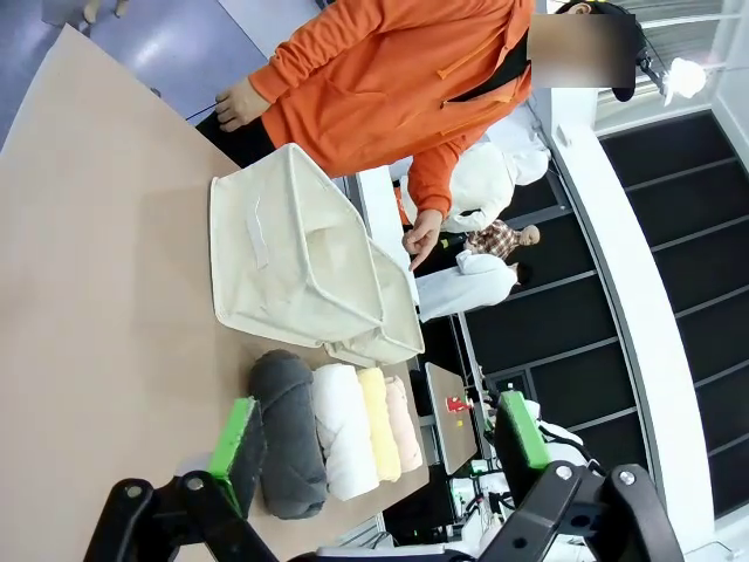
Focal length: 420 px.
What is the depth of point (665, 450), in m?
3.073
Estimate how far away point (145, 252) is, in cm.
40.8
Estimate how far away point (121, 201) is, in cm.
38.5
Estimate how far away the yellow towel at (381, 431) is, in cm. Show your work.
Actual span: about 21.2 cm
Opposite edges: (369, 368), (391, 480)
Span in pixels = sqrt((391 - 369)^2 + (480 - 368)^2) = 114 px
Depth = focal length * actual span / span in pixels = 420 * 21.2 / 114 = 78.1 cm
